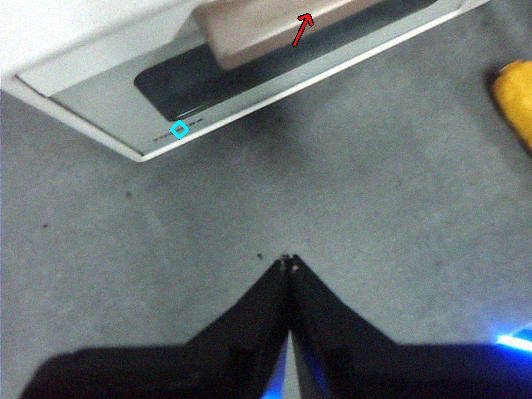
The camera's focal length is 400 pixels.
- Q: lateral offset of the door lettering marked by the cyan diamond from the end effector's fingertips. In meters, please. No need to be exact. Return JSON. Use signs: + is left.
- {"left_m": 0.08}
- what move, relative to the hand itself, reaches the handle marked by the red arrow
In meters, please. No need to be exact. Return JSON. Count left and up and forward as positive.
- {"left_m": -0.01, "up_m": 0.08, "forward_m": 0.08}
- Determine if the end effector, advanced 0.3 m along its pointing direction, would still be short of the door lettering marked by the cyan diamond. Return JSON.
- {"result": false}
